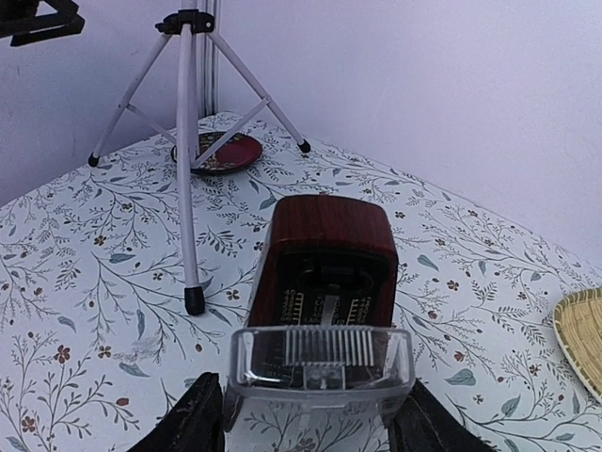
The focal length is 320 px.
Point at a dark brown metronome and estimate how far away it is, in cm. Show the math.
Position in the image: (326, 267)
Opposite edges: (260, 260), (397, 260)
Span in the image = 397 - 260 = 137 px
Actual span ≈ 4.0 cm
Distance = focal length × actual span / span in the image = 320 × 4.0 / 137 = 9.3 cm
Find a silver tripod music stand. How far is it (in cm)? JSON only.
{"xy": [189, 23], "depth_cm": 29.6}
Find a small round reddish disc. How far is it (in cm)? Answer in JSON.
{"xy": [241, 150], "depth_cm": 54.8}
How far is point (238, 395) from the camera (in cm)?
7.0
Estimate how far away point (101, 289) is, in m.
0.291
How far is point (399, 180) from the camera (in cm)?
54.5
